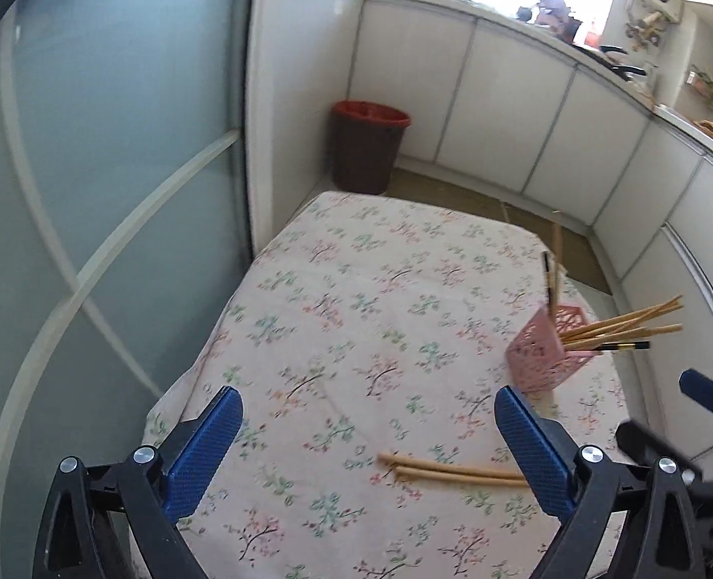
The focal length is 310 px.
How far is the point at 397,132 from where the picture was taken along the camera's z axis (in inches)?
36.05

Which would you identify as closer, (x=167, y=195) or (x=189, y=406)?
(x=167, y=195)

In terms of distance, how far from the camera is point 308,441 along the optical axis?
0.282m

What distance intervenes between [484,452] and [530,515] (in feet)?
0.333

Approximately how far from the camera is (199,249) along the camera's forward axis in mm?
328

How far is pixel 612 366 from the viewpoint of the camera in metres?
0.391

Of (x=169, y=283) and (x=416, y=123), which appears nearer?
(x=169, y=283)

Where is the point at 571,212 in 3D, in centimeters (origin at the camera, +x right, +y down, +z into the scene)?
(98.1, -36.9, 115.4)

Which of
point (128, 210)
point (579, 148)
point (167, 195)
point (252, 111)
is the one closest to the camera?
point (128, 210)

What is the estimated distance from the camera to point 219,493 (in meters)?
0.228

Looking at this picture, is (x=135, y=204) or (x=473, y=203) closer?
(x=135, y=204)

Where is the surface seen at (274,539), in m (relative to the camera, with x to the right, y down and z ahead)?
(-0.078, 0.225, 0.208)

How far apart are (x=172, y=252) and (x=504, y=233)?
1.856 feet

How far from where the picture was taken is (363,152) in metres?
0.962

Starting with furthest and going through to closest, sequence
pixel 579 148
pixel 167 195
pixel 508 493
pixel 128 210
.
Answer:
1. pixel 579 148
2. pixel 508 493
3. pixel 167 195
4. pixel 128 210

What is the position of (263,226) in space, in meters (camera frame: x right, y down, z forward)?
(-0.148, -0.101, 0.476)

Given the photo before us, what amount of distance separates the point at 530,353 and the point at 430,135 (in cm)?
105.7

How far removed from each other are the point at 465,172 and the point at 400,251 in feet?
3.006

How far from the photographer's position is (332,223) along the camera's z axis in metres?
0.522

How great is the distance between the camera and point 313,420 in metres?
0.298

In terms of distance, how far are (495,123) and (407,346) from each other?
1.061 metres

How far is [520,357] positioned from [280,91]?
688mm

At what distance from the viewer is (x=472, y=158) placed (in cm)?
114.0
